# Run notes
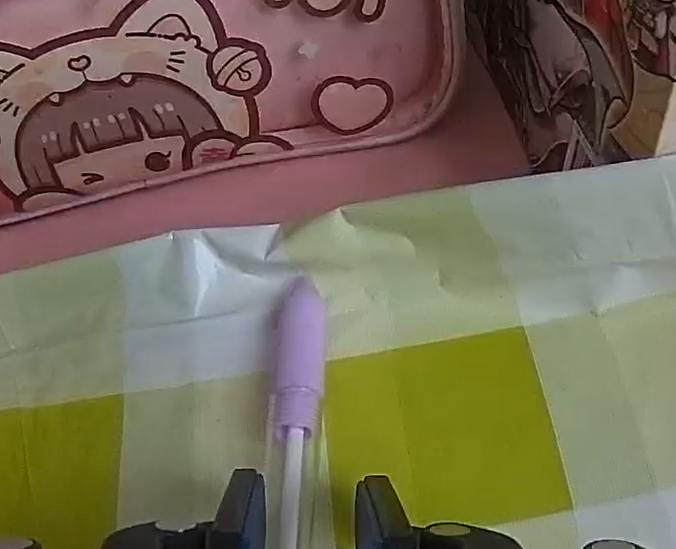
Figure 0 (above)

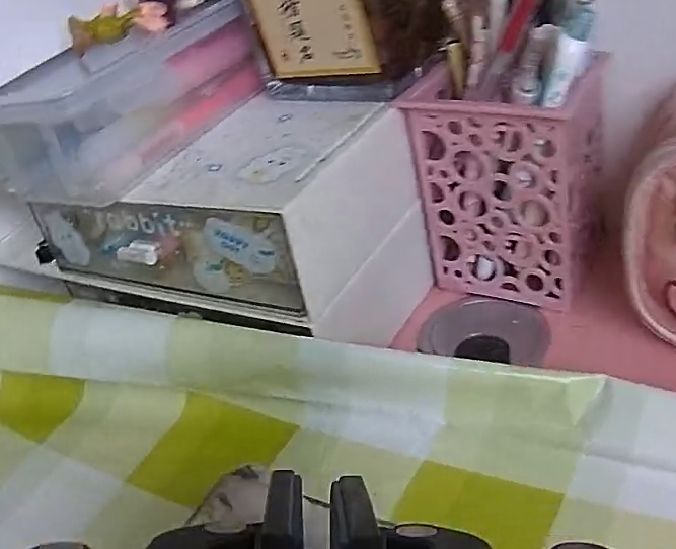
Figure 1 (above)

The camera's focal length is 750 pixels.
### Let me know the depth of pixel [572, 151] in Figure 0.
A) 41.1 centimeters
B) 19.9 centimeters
B

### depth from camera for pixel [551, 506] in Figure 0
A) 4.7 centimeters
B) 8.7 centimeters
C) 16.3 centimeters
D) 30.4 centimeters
C

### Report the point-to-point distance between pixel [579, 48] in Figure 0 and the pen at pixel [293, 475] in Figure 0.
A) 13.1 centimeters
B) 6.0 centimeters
A

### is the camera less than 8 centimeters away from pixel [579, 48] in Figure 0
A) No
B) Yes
A

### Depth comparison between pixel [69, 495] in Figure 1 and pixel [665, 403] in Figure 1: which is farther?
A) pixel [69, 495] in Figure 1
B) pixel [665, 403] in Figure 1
A

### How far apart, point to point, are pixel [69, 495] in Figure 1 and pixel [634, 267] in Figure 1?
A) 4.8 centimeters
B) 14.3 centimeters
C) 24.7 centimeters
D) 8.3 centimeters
C

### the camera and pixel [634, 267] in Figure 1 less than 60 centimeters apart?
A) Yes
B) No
A

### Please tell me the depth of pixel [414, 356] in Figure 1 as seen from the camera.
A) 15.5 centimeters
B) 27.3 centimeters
B

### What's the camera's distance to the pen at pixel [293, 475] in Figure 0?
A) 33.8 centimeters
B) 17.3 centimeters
B

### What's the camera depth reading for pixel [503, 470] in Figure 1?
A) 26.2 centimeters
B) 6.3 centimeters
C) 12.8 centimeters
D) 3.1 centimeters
A

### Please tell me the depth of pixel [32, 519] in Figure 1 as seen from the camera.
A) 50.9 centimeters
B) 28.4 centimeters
B

